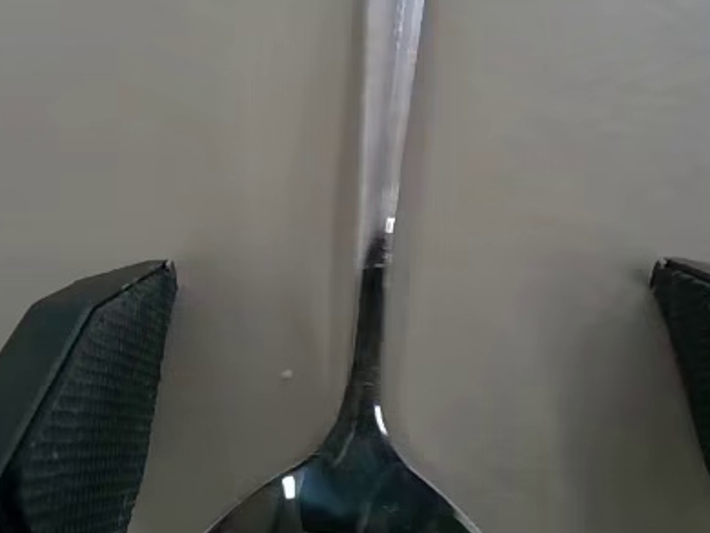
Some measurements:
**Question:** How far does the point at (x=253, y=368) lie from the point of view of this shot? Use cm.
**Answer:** 10.2

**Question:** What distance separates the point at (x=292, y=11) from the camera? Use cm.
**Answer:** 10.8

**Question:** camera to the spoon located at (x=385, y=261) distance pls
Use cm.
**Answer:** 10.3

